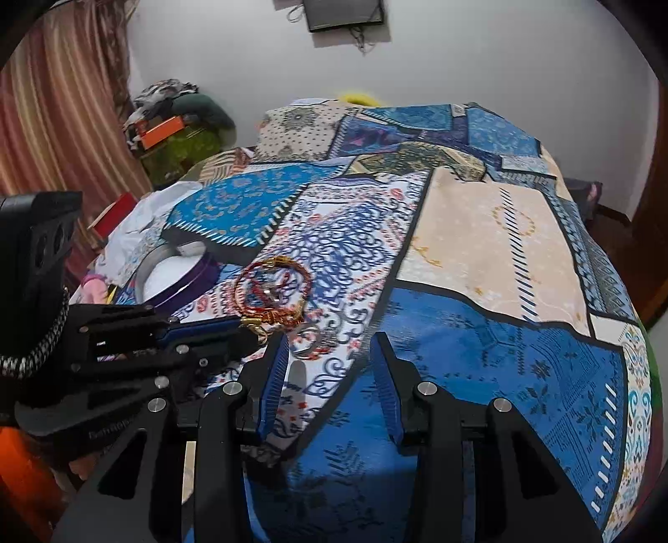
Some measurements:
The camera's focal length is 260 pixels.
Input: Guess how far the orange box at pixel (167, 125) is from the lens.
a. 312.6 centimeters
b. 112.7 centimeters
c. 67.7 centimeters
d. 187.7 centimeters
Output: b
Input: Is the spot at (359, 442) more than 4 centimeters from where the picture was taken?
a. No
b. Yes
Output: b
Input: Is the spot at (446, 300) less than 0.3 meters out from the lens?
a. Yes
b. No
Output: a
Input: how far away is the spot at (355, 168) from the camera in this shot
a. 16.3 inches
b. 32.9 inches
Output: a
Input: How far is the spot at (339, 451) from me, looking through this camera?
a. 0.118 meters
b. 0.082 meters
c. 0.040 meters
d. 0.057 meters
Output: b
